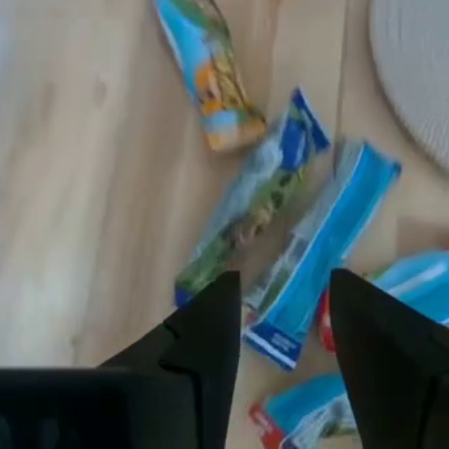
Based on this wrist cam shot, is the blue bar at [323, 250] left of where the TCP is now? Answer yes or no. no
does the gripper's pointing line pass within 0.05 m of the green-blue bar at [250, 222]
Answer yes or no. yes
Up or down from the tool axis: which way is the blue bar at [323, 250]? down
